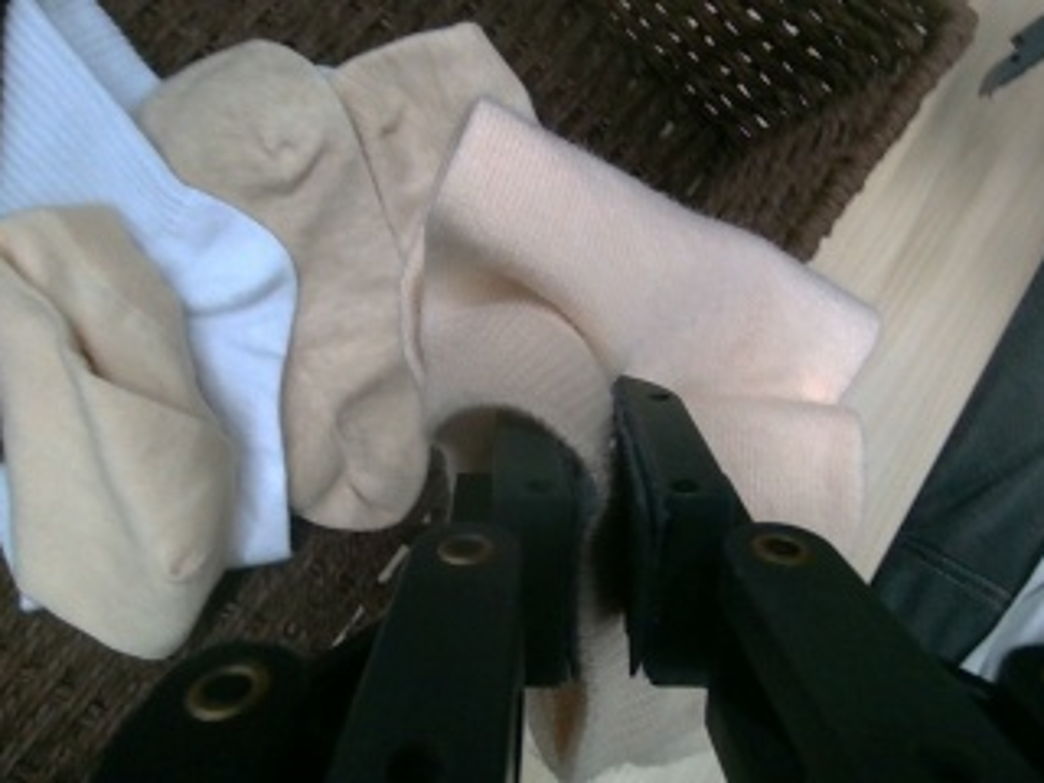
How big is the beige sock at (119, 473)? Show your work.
Physical size ≈ 13.1 cm
Edges: (89, 211), (140, 655)
Size in pixels = √((140 - 89)² + (655 - 211)²) = 447 px
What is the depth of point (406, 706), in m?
0.05
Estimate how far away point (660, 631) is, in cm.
7.9
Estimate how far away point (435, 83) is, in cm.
24.3
